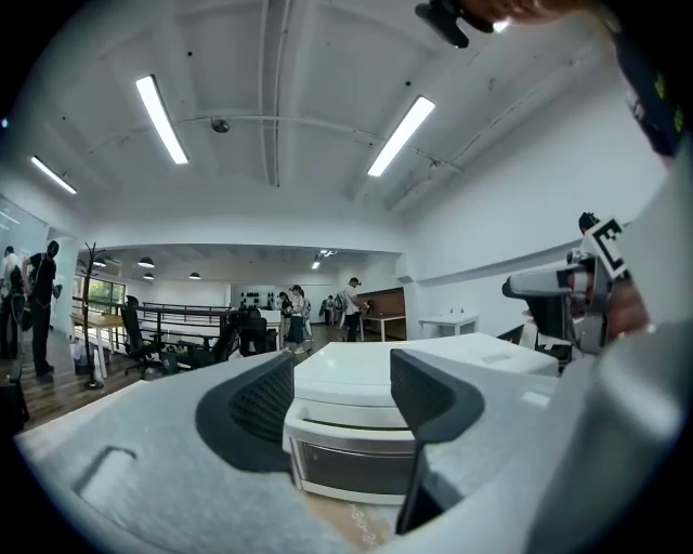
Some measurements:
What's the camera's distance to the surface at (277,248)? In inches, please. 110.0 in.
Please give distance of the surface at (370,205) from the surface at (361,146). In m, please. 1.423 m.
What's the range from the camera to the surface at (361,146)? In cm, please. 216.5 cm.
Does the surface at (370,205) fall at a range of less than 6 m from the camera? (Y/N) Y.
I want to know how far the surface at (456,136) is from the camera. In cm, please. 169.3 cm.
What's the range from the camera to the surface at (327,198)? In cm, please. 315.8 cm.
